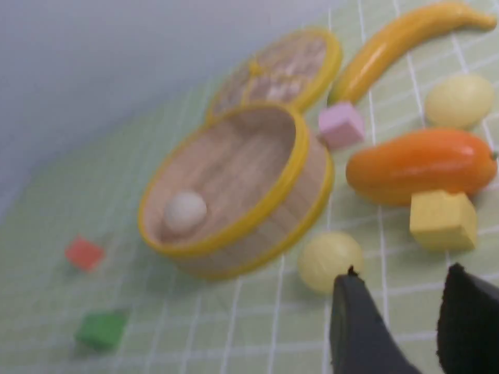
**Is the basket at (x=253, y=161) more than 270 millimeters wide, edge to edge? Answer in JSON.**
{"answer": false}

